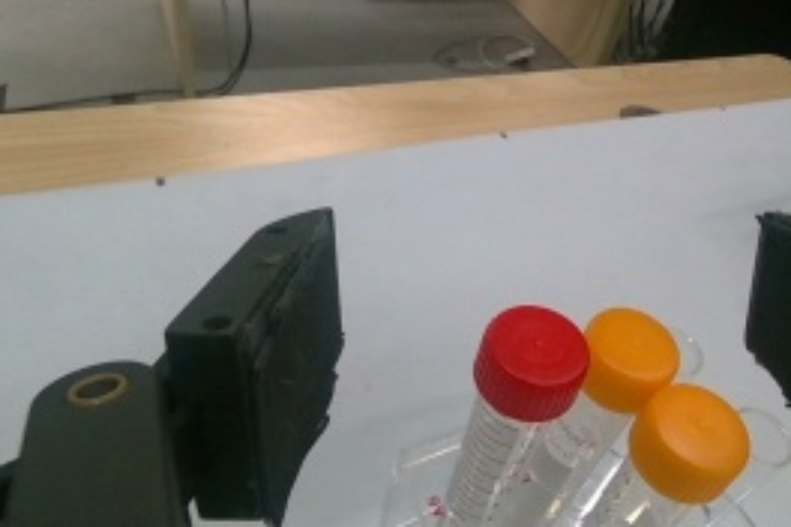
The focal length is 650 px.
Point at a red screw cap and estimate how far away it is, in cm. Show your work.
Pixel: (534, 351)
Opposite edges: (513, 418), (549, 310)
Size in the image = sqrt((549 - 513)**2 + (418 - 310)**2) = 114 px
True size ~ 2.2 cm
Depth = focal length * true size / size in the image = 650 * 2.2 / 114 = 12.5 cm
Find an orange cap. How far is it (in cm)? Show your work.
Pixel: (687, 432)
Opposite edges: (648, 483), (727, 405)
Size in the image = sqrt((727 - 648)**2 + (483 - 405)**2) = 111 px
True size ~ 2.2 cm
Depth = focal length * true size / size in the image = 650 * 2.2 / 111 = 12.9 cm
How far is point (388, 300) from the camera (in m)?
0.291
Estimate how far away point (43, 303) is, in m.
0.254
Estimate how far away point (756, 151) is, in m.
0.463
